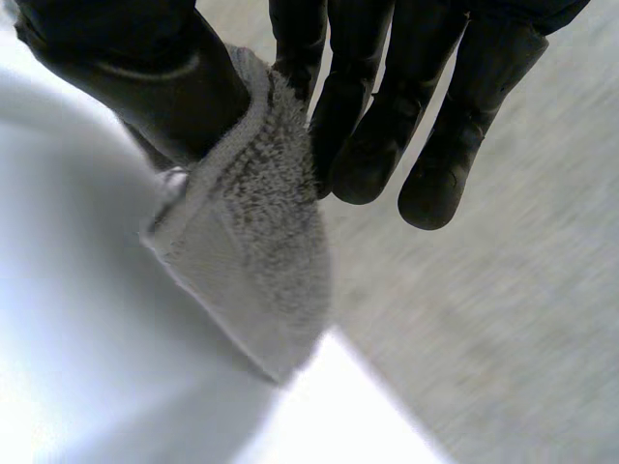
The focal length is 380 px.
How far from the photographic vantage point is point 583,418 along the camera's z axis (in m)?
0.508

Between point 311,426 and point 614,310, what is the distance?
0.420 m

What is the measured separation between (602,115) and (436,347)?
0.396 meters

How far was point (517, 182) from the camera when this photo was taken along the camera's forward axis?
0.543 meters

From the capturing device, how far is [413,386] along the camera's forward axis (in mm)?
602

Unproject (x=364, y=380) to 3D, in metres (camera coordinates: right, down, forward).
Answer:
(0.092, 0.239, 0.599)

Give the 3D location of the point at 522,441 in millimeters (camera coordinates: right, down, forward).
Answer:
(309, 303, 537)

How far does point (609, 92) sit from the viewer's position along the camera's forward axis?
1.638 ft

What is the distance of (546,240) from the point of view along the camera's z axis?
1.731ft

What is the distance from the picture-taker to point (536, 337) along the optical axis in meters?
0.531

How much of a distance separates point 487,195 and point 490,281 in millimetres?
127

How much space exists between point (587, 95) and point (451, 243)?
0.876 feet

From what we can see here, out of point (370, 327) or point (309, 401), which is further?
point (370, 327)

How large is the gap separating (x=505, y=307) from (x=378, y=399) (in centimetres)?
23.4

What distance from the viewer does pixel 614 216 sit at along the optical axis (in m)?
0.496

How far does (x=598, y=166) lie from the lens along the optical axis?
50.4 cm

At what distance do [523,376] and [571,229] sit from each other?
0.217 metres

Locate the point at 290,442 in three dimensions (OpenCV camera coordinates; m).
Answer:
(-0.017, 0.232, 0.411)

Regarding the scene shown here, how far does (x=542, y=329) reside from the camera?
0.529m
